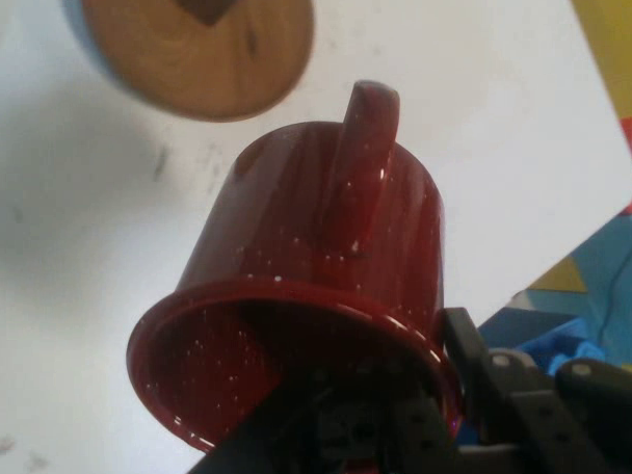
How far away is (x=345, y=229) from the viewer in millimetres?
150

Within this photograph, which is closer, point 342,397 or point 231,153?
point 342,397

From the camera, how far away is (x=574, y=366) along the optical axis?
0.462ft

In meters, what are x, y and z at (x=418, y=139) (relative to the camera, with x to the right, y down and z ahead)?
(0.077, -0.074, 0.475)

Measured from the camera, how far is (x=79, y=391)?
0.365 meters

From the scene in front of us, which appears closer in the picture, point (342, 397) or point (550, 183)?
point (342, 397)

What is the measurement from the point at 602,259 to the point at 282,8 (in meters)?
0.839

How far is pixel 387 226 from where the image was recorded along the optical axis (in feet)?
0.540

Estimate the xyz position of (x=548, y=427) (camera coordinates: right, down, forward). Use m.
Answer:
(0.039, 0.032, 0.106)

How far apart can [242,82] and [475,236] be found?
0.221 metres

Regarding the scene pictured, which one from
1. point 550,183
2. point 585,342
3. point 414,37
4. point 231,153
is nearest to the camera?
point 231,153

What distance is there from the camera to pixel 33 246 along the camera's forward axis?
1.164ft

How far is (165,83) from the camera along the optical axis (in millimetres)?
384

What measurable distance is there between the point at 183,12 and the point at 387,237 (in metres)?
0.285

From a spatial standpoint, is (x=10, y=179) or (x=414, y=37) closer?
(x=10, y=179)

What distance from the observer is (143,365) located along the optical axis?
16.8 centimetres

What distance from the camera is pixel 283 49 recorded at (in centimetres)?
41.9

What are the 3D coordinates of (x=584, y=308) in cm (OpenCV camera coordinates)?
(48.7, 12.9, 114.3)

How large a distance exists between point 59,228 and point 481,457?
0.311 metres

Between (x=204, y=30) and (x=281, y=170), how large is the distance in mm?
253

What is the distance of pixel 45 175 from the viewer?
358 millimetres

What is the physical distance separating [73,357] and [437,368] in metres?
0.275

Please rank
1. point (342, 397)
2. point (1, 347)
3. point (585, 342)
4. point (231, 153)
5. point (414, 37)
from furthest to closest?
point (585, 342)
point (414, 37)
point (231, 153)
point (1, 347)
point (342, 397)
